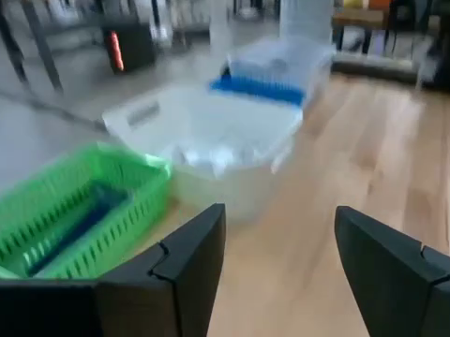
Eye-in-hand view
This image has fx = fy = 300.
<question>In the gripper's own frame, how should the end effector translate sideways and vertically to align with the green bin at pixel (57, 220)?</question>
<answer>21.0 cm to the left, then 9.4 cm down.</answer>
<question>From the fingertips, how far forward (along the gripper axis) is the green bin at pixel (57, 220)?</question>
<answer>16.9 cm.</answer>
